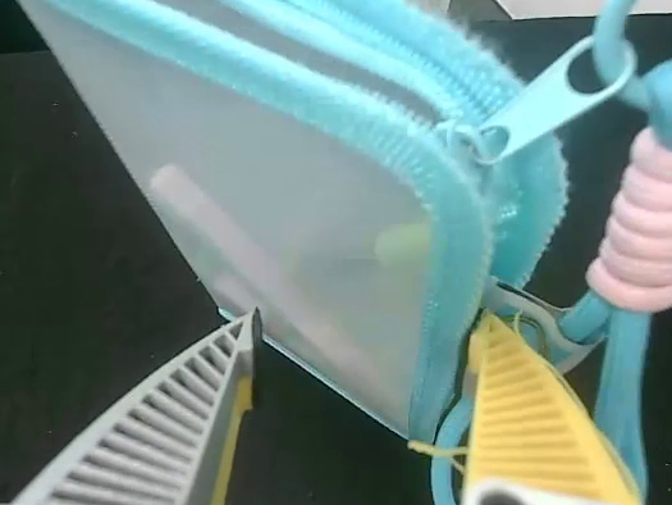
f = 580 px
farther of the pink coil @ column 652, row 227 and the spot at column 24, row 355:
the spot at column 24, row 355
farther from lens, the spot at column 248, row 468 or the spot at column 670, row 278:
the spot at column 248, row 468
the spot at column 44, row 428 depth value:
0.299 m
nearest to cam (the spot at column 580, row 468|the spot at column 411, row 494):
the spot at column 580, row 468
distance from camera to the spot at column 28, row 323:
0.352 m
